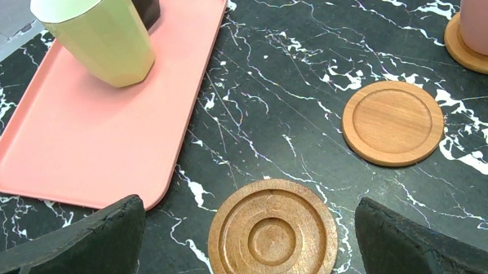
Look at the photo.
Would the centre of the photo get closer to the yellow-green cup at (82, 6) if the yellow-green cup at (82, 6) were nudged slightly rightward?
yes
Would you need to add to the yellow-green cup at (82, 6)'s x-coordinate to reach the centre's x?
yes
